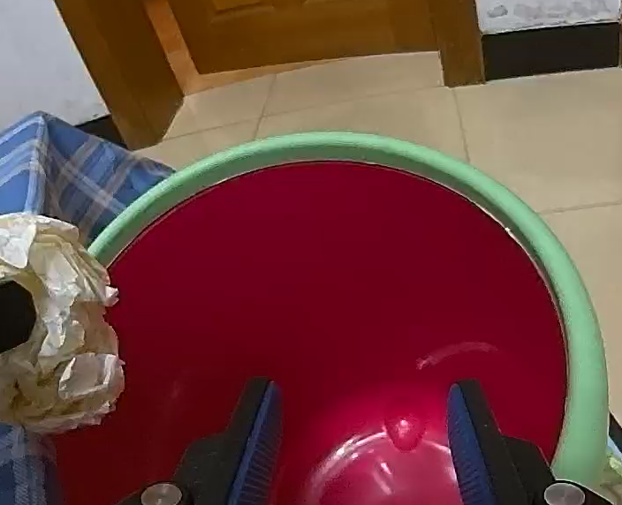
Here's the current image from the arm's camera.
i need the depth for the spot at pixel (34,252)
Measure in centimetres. 14.8
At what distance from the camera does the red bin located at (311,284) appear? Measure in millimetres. 302
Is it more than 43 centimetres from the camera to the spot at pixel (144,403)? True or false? False.
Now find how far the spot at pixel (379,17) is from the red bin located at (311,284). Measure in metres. 1.277
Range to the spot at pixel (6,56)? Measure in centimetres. 129.7
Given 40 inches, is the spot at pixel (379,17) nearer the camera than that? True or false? False.
